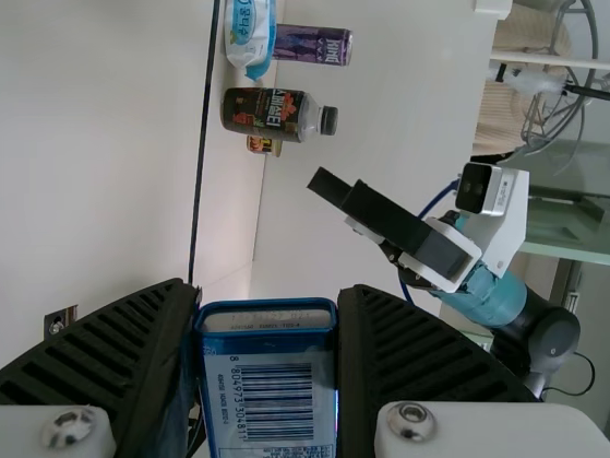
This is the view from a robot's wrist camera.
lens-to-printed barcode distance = 11.2 centimeters
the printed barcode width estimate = 1.8 centimeters
